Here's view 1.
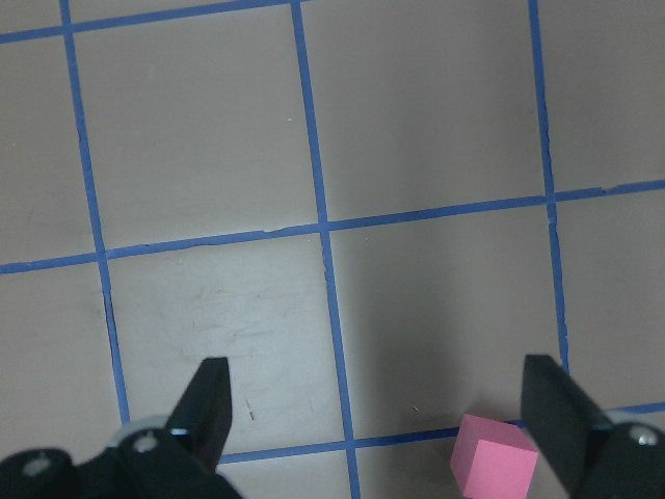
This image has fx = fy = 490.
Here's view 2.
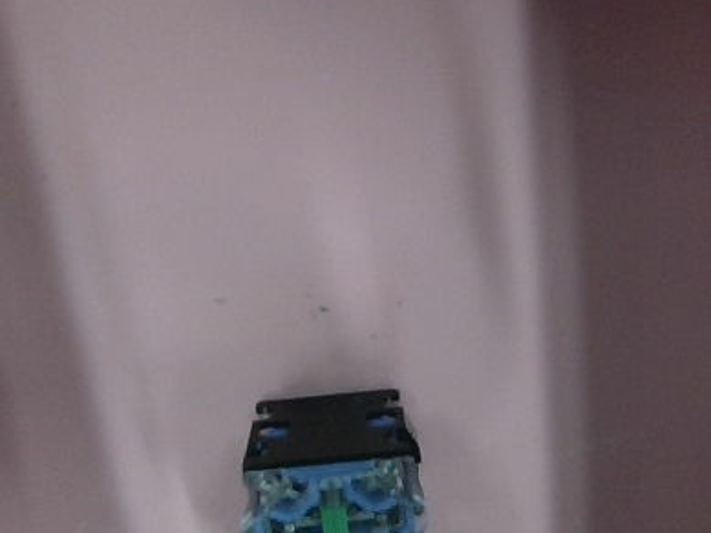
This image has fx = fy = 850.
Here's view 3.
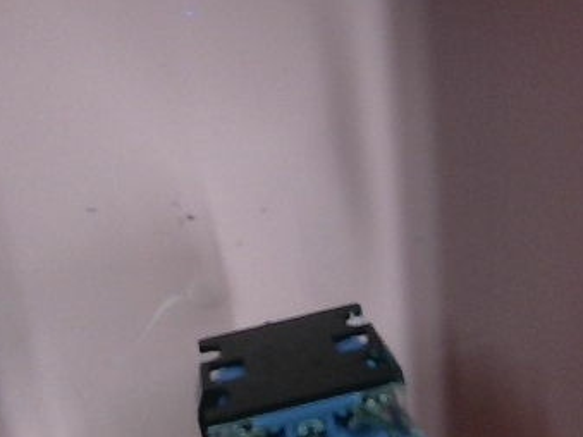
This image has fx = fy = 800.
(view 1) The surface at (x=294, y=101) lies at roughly 19.7 inches from the camera.
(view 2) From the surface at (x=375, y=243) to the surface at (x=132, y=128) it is 2.1 inches.
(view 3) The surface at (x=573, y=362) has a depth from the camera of 8.1 inches.
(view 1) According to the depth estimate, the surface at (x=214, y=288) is 20.3 inches from the camera.
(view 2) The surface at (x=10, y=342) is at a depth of 7.1 inches.
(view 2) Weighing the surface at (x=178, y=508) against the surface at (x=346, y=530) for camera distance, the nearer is the surface at (x=346, y=530).
